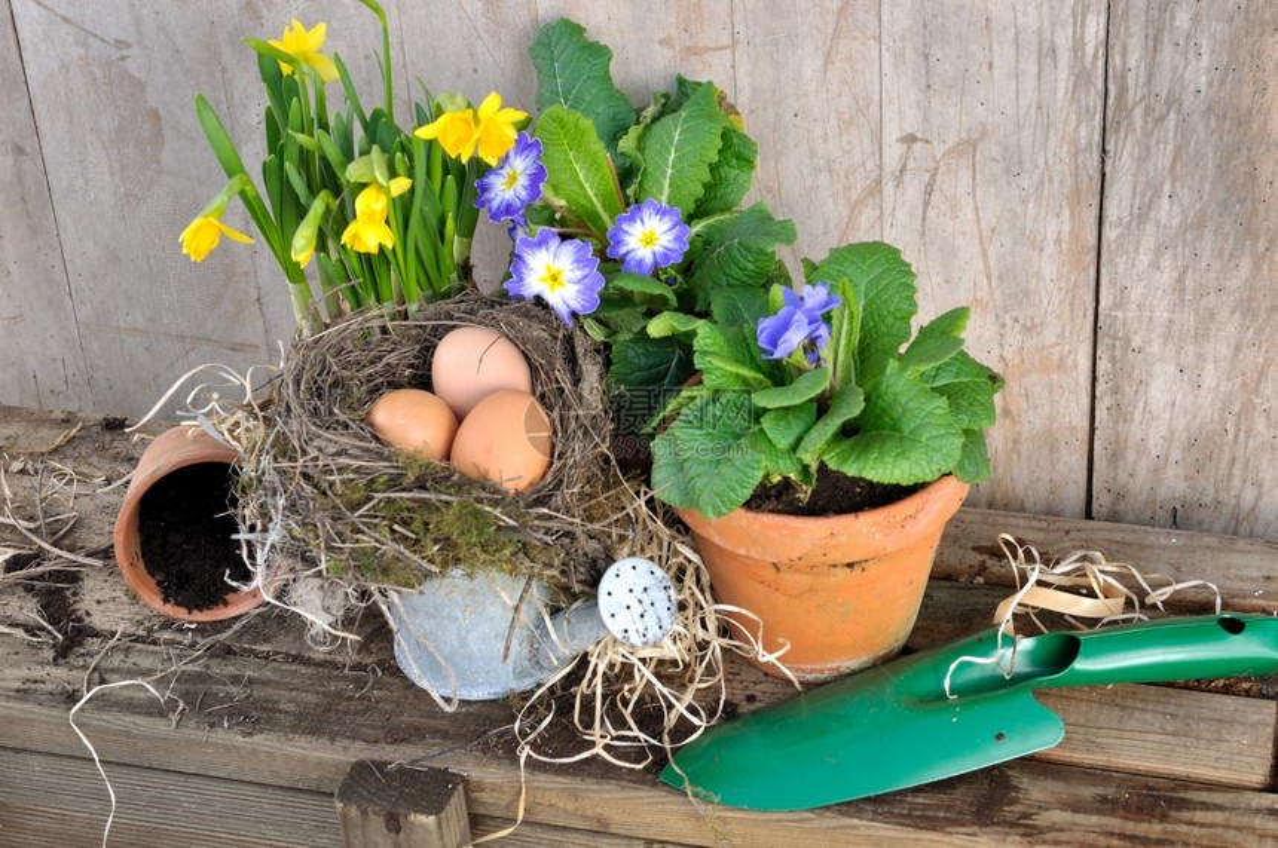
measured distance the bird nest of twigs at <428, 499> to the tipped clay pot at <131, 511> (millimetres):
205
required jaw opening for the brown egg at <504, 441> (millimetres):
46
Distance (the metal watering can at <520, 628>, the brown egg at <504, 441>) (millimetres):
105
the bird nest of twigs at <428, 499> est. width (millimetres):
181
straight-line distance the green plant foliage at <828, 395> to the terracotta flower pot at <828, 575> (millimetres):
87
